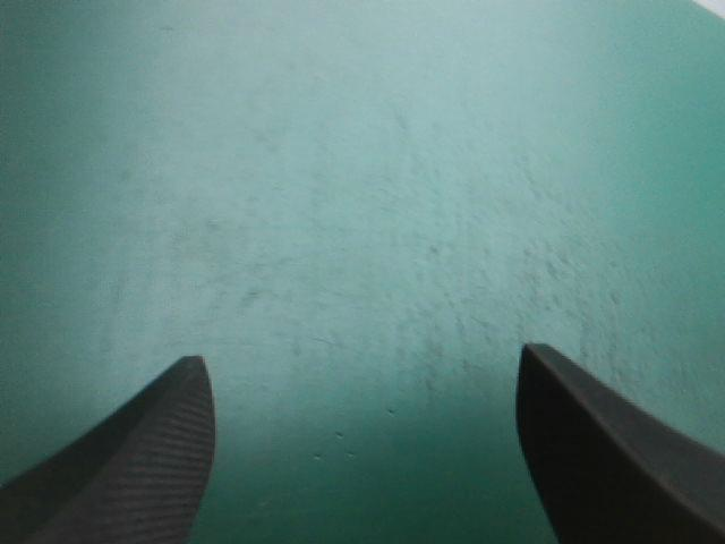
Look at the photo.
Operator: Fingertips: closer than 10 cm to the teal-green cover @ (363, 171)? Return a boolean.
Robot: false
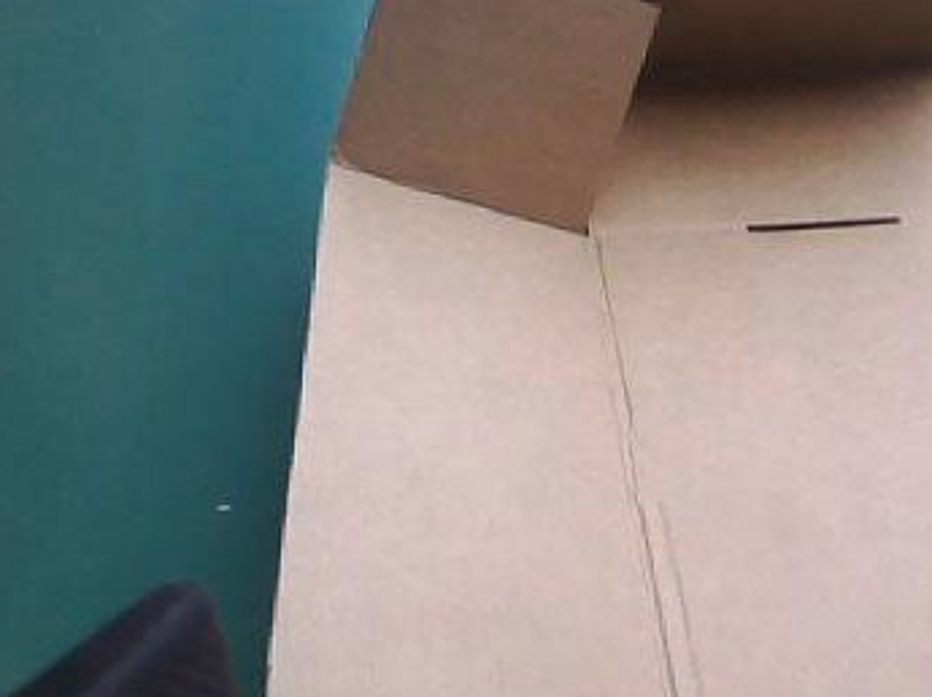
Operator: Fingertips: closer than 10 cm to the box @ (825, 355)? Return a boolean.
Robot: false
